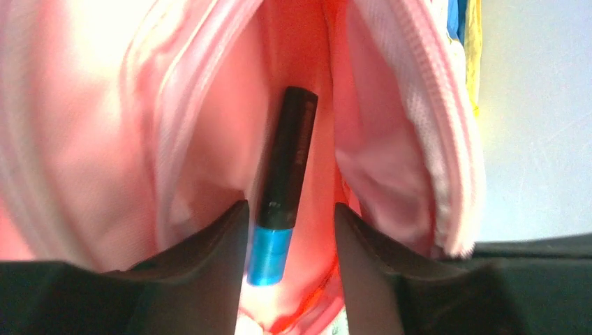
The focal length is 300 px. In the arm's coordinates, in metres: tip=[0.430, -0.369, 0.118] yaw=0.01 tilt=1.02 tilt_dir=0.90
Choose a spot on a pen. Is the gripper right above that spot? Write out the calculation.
Pen: pixel (290, 153)
Going straight down, the gripper lands at: (293, 208)
Error right in the picture ≈ 0.000 m
Error up in the picture ≈ 0.027 m
Picture right, in the arm's axes = (cos(yaw), sin(yaw)) = (cos(0.01), sin(0.01)) = (1.000, 0.010)
Picture up, in the arm's axes = (-sin(yaw), cos(yaw)) = (-0.010, 1.000)
Move = error right * picture right + error up * picture up = 0.000 * (1.000, 0.010) + 0.027 * (-0.010, 1.000) = (0.000, 0.027) m
New position = tip + move = (0.430, -0.369) + (0.000, 0.027) = (0.430, -0.342) m
Length of the move = sqrt(0.000^2 + 0.027^2) = 0.027 m
Lined up (within 0.02 m)? 0.027 >= 0.02, so no
